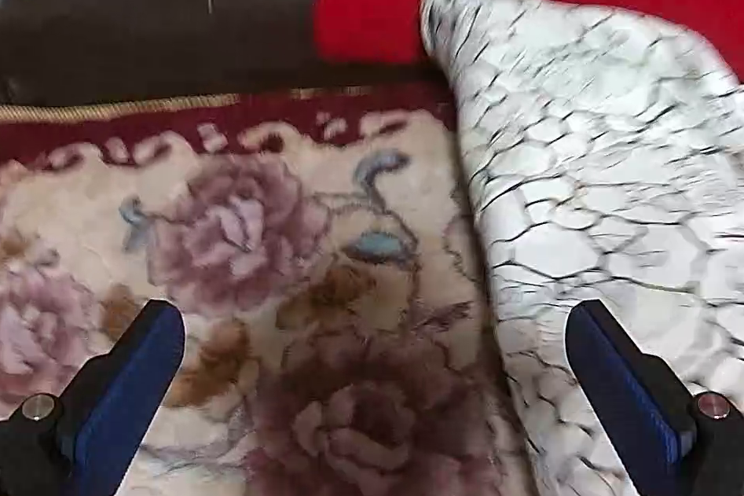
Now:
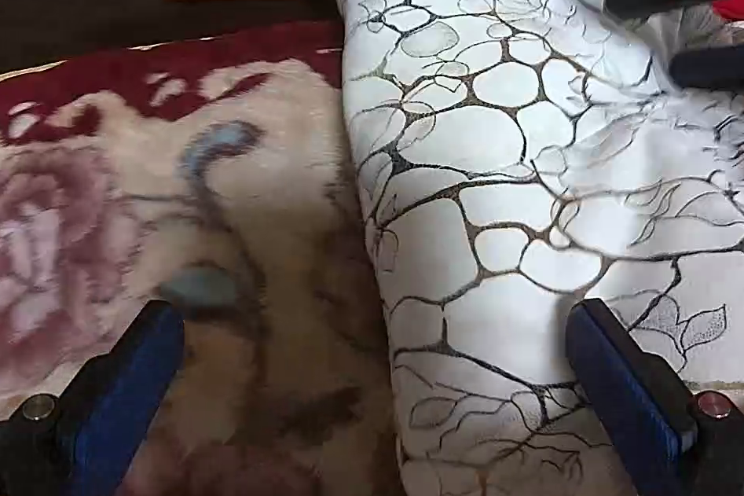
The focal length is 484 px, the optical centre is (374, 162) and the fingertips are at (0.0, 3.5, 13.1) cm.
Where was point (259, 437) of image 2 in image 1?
[412, 327]
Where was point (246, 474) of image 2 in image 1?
[403, 348]
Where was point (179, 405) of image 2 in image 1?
[361, 312]
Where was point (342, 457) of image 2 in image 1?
[461, 337]
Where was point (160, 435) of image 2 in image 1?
[349, 329]
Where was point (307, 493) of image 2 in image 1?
[440, 357]
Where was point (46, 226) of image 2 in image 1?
[252, 211]
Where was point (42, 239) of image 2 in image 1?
[250, 219]
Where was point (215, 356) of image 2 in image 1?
[386, 282]
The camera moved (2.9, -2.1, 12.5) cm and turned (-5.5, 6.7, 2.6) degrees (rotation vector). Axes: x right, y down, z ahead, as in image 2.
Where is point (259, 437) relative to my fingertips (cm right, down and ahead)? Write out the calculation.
In image 1: (412, 327)
Lens distortion: too large to triangulate
Estimated depth ~ 13.0 cm
Right of the camera ~ -3.6 cm
Down from the camera ~ 8.5 cm
Offset = (right, down, depth) - fingertips = (-3.6, 8.5, 13.0) - (0.0, 3.5, 13.1) = (-3.6, 5.0, -0.1) cm
Would closing now pinch that exact spot? no
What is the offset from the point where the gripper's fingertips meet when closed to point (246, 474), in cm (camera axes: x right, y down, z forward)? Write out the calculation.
In image 1: (403, 348)
Lens distortion: too large to triangulate
Estimated depth ~ 12.2 cm
Right of the camera ~ -3.9 cm
Down from the camera ~ 9.5 cm
Offset = (right, down, depth) - fingertips = (-3.9, 9.5, 12.2) - (0.0, 3.5, 13.1) = (-3.9, 6.0, -0.9) cm
Would closing now pinch that exact spot? no
